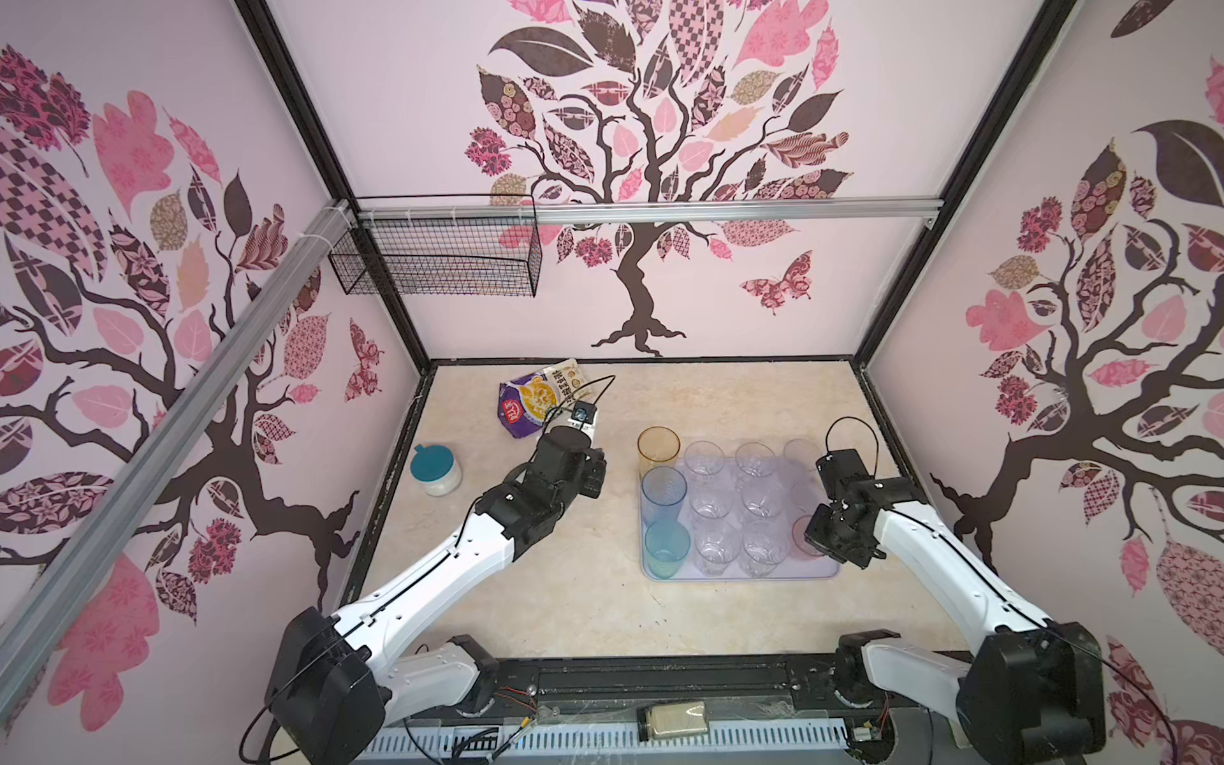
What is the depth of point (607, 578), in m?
0.876
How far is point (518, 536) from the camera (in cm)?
53.4
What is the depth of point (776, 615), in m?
0.832
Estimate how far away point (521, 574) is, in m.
0.892
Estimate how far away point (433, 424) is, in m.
1.115
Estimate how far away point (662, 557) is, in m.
0.898
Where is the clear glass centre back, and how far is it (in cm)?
(765, 550), 89.3 cm
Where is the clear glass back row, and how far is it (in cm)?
(763, 500), 90.2 cm
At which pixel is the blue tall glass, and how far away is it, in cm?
(661, 498), 81.8 cm
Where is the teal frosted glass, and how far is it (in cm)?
(665, 542), 88.8 cm
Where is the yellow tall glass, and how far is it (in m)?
(660, 447), 0.905 m
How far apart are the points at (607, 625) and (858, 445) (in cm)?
68.6
